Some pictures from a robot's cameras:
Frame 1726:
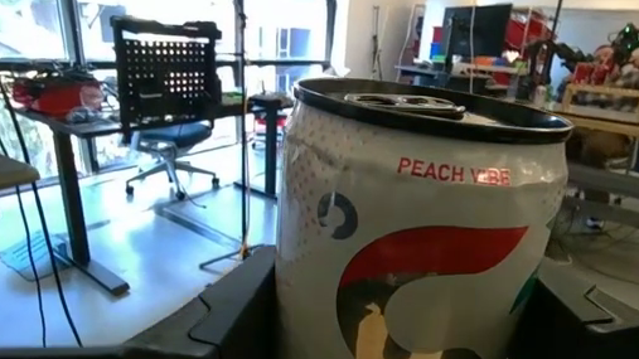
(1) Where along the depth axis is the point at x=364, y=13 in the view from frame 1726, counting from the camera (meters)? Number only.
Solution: 5.5
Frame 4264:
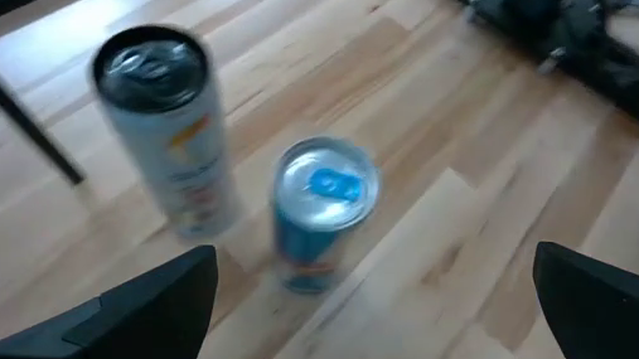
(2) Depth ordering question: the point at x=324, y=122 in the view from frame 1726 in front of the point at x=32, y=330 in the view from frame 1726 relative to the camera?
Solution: yes
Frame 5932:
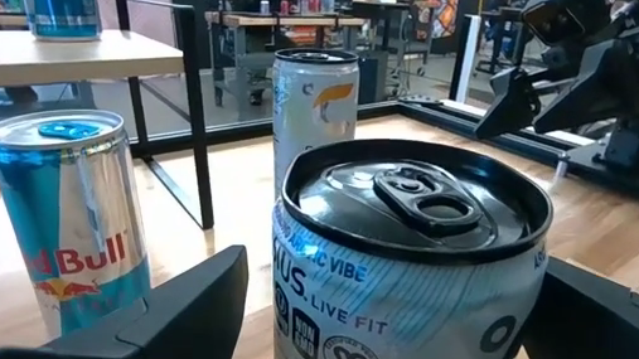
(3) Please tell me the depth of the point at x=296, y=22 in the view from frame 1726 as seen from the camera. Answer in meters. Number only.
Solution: 5.0
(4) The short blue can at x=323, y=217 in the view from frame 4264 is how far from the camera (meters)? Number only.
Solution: 0.2
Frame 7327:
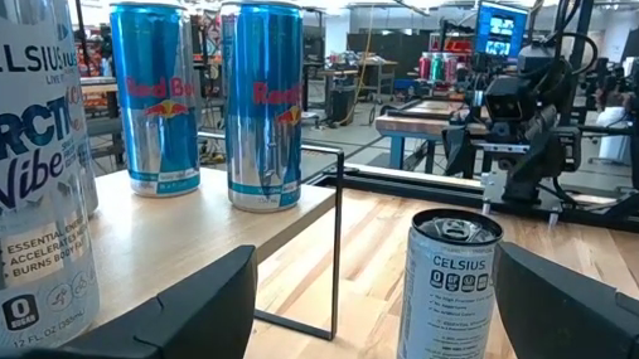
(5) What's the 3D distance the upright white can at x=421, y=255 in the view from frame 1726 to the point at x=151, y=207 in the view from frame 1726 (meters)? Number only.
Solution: 3.0
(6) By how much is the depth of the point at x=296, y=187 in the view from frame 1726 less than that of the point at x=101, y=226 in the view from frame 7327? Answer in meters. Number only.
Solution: 0.2
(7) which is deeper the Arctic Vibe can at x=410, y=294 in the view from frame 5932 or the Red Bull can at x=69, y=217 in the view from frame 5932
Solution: Red Bull can
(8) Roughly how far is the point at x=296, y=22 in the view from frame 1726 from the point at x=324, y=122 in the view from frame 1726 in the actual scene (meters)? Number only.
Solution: 5.2
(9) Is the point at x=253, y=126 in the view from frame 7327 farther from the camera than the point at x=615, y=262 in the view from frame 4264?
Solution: no
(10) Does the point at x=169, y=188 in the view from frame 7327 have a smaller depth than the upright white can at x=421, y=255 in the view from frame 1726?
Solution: no
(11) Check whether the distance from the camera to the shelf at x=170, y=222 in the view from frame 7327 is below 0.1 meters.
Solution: no
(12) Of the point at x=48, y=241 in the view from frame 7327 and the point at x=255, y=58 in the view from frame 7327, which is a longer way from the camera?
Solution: point at x=255, y=58 in the view from frame 7327
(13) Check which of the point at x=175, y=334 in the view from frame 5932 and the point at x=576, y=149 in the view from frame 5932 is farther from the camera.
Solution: point at x=576, y=149 in the view from frame 5932
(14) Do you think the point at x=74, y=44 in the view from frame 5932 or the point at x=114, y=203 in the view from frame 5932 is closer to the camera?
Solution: point at x=114, y=203 in the view from frame 5932
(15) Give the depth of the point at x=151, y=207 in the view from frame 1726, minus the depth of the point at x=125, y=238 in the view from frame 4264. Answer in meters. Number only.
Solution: 2.6
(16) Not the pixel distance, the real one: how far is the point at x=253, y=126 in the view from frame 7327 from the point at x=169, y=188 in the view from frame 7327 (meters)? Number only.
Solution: 0.1
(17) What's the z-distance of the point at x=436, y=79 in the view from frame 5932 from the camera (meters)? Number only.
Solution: 5.1
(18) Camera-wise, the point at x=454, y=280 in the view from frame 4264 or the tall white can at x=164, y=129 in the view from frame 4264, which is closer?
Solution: tall white can at x=164, y=129 in the view from frame 4264
